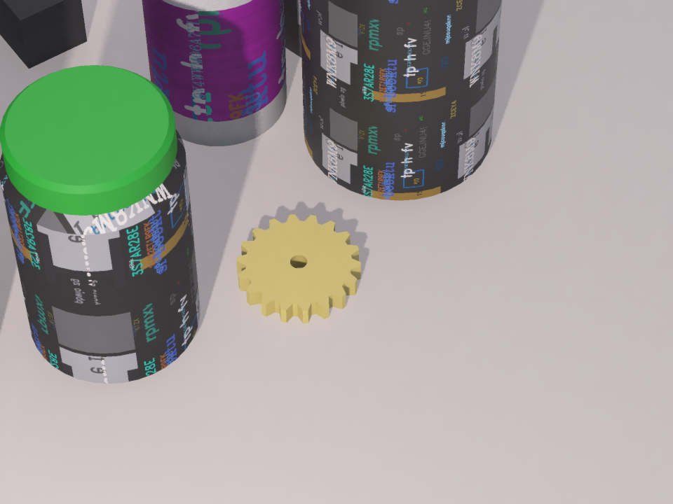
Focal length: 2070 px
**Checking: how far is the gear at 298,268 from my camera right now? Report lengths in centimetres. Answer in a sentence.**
Looking through the camera, the gear at 298,268 is about 79.4 cm away.

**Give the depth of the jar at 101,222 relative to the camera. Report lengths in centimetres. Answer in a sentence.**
The jar at 101,222 sits 69.5 cm from the camera.

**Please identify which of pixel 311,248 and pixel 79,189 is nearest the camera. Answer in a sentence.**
Of the two, pixel 311,248 and pixel 79,189, the one nearest the camera is pixel 79,189.

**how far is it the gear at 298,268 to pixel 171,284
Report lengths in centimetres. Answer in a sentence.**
The distance of the gear at 298,268 from pixel 171,284 is about 7.3 cm.

